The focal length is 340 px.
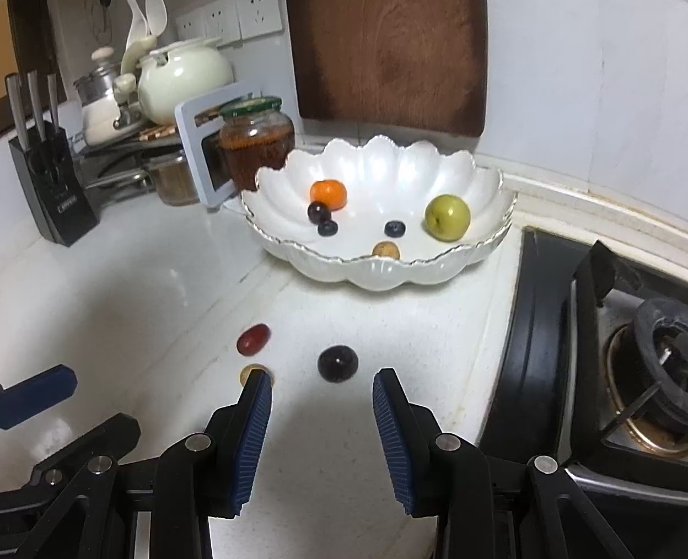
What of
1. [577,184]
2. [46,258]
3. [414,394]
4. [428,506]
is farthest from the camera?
[46,258]

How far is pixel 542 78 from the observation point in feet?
1.001

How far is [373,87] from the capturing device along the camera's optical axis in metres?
0.393

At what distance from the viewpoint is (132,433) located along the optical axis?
0.110 m

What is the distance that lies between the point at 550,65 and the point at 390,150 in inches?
9.94

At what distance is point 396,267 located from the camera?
24.0 centimetres

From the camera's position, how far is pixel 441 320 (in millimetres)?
279

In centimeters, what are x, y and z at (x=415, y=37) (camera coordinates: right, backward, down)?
(9.0, -32.5, -28.8)

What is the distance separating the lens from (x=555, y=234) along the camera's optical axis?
35.7cm

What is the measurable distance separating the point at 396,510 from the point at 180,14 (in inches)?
30.81

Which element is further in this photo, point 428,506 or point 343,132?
point 343,132

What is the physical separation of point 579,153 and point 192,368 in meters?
0.493

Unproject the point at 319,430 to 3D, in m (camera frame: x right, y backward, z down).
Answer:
(-0.015, -0.210, 0.100)

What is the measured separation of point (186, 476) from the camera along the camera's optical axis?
61 mm

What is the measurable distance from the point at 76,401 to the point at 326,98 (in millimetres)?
477

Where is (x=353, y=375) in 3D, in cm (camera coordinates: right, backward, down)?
(0.8, -24.4, 7.0)

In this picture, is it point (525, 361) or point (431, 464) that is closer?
point (431, 464)

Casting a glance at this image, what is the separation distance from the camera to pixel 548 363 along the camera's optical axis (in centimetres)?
22.8

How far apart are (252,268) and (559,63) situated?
1.435 ft

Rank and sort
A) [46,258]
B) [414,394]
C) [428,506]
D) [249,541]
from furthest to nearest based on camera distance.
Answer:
1. [46,258]
2. [414,394]
3. [249,541]
4. [428,506]

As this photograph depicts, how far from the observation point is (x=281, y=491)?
6.96 inches

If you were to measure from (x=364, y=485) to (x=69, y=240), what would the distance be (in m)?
0.603

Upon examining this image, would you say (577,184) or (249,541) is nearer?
(249,541)
